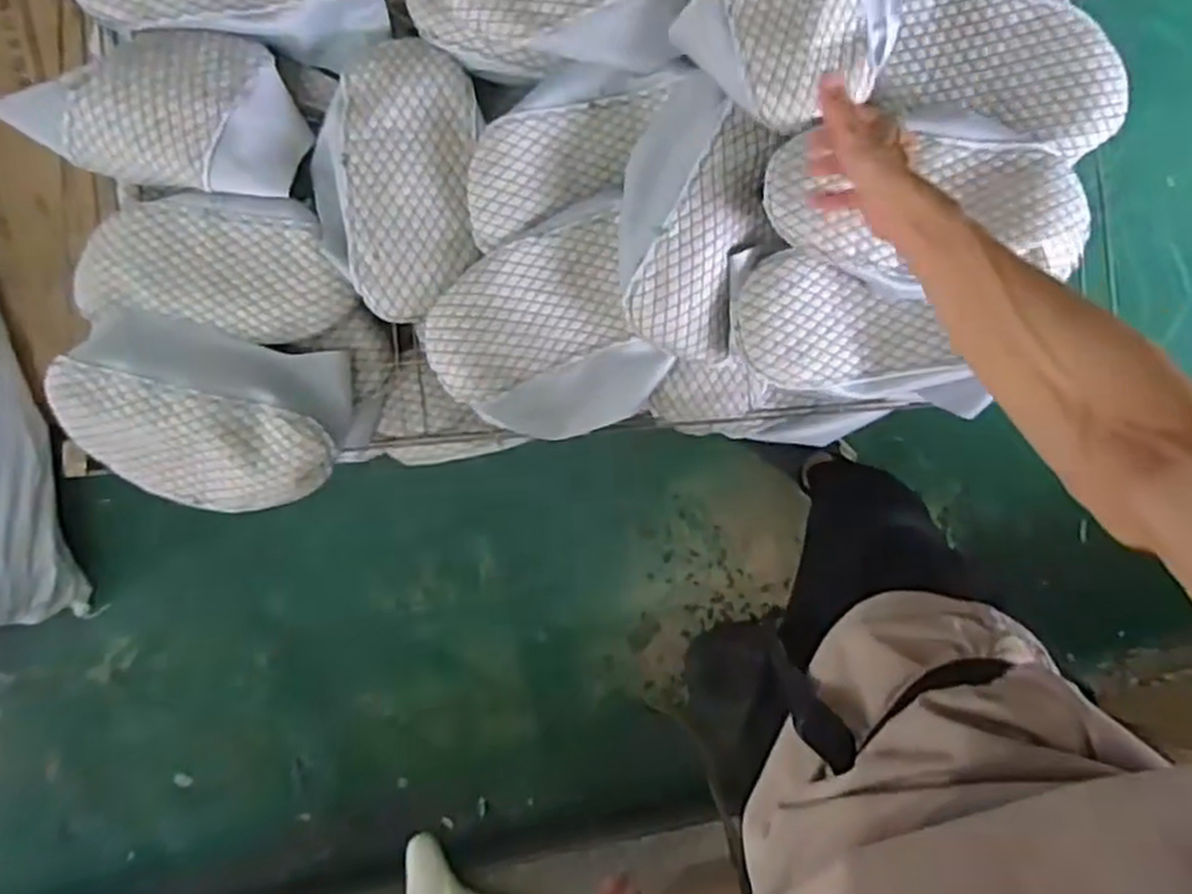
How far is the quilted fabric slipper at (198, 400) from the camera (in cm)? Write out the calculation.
Edge pixels: (44, 380), (345, 440)
Actual size across the line of sight ≈ 33.8 cm
Apparent size = √((345 − 44)² + (440 − 380)²) = 307 px
Focal length ≈ 800 px
Distance = focal length × actual size ÷ apparent size = 800 × 33.8 ÷ 307 = 88.1 cm
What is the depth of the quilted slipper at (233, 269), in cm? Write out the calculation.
Edge pixels: (74, 277), (357, 295)
Actual size across the line of sight ≈ 31.6 cm
Apparent size = √((357 − 74)² + (295 − 277)²) = 284 px
Distance = focal length × actual size ÷ apparent size = 800 × 31.6 ÷ 284 = 89.0 cm
